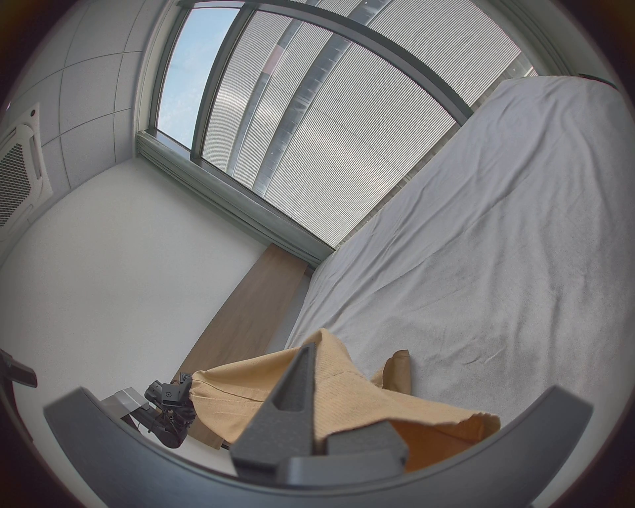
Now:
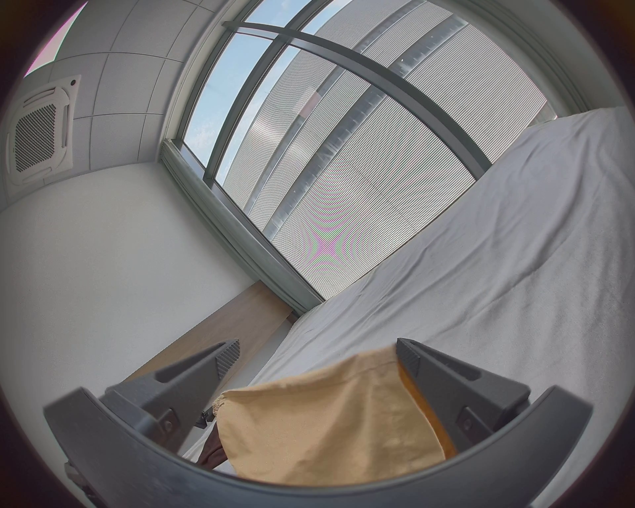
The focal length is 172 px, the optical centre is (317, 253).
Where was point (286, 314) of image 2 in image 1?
[303, 268]
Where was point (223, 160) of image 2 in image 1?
[206, 136]
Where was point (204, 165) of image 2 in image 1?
[188, 146]
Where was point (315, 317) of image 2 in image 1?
[333, 263]
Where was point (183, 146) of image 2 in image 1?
[158, 133]
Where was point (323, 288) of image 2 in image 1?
[328, 237]
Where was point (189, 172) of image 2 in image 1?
[175, 156]
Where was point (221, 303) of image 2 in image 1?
[243, 272]
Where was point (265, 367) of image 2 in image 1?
[300, 317]
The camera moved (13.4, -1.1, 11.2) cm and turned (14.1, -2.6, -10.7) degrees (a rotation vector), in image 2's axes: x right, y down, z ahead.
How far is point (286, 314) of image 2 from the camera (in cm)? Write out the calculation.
Same point in image 1: (303, 268)
Lens distortion: small
With the camera's turn undone = (303, 268) rotated by (-14.1, 2.6, 10.7) degrees = (304, 310)
Shift in x = 304 - 286 = 18 px
Pixels from centre = 304 - 317 = -13 px
Depth = (focal length × move right - pixels from centre × move ahead) / shift = (172 × 13.4 - (-13) × 11.2) / 18 = (2304.8 - (-145.6)) / 18 = 2450.4 / 18 = 136.1 cm
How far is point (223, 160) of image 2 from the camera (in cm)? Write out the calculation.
Same point in image 1: (206, 136)
Lens distortion: too large to triangulate
Depth ≈ 139.7 cm
